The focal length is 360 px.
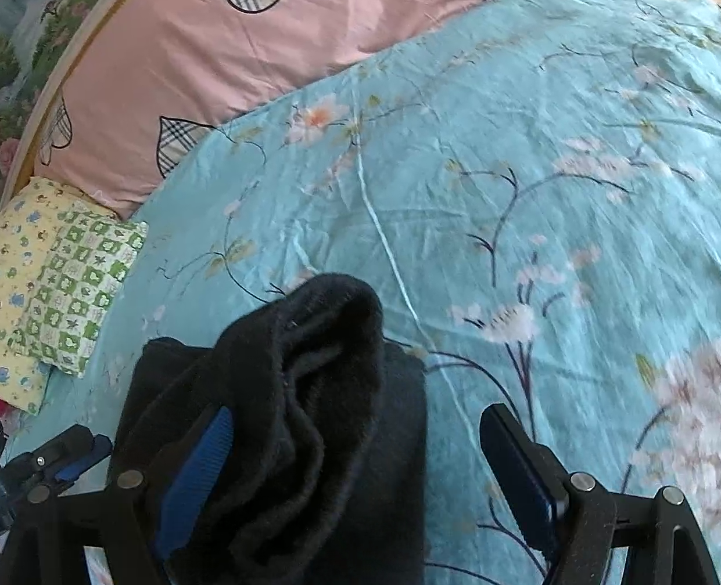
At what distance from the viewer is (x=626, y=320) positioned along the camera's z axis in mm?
117

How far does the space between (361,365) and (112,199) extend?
32.46 inches

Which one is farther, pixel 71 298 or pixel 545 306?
pixel 71 298

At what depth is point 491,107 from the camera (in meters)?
0.26

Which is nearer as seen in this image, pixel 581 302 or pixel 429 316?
pixel 581 302

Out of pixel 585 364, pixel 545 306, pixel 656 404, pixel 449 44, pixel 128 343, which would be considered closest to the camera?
pixel 656 404

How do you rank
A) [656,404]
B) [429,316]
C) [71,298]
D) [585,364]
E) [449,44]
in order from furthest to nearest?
[71,298], [449,44], [429,316], [585,364], [656,404]

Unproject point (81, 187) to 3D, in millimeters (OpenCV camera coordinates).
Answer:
(-654, -257, 626)

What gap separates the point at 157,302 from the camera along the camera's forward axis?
444 millimetres

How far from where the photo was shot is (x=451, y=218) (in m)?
0.22

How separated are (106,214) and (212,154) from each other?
35.4 centimetres

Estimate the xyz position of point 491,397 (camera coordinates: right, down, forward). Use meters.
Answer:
(0.054, 0.043, 0.137)

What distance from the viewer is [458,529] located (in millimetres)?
111

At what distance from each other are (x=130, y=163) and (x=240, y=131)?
0.929 ft

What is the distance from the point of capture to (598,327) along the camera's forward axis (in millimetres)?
124

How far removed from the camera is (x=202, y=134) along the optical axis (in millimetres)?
588

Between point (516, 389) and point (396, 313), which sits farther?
point (396, 313)

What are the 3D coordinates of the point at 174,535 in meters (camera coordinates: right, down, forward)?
(-0.043, 0.055, 0.059)

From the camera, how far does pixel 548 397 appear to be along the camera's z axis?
0.12 meters

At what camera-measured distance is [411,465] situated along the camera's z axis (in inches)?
5.22

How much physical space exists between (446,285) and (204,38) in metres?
0.58

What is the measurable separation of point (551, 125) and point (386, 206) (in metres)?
0.14

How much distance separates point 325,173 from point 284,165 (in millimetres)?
104
